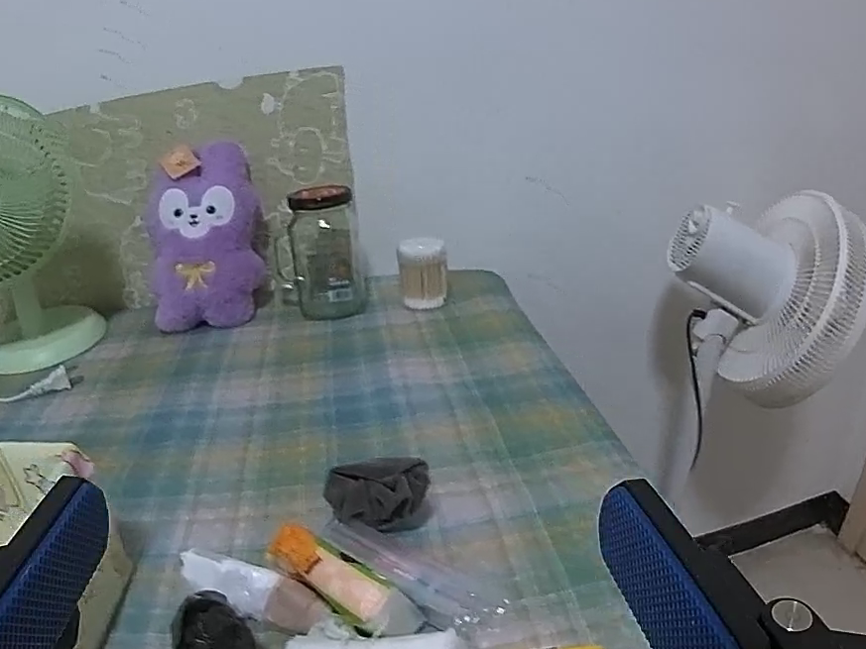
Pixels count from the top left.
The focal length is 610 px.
With the dark grey scrunched cloth near (382, 489) as the goal, is the required motion of the white floor fan to the left or to the right in the image?
Left

The dark grey scrunched cloth near (382, 489) stays put while the white floor fan is moved to it. Is that move closer to the camera or farther from the camera?
Closer

Is the width of the dark grey scrunched cloth near (382, 489) over 0.08 m? Yes or no?
No

Regarding the picture, is the dark grey scrunched cloth near (382, 489) down or up from the white floor fan?
Down

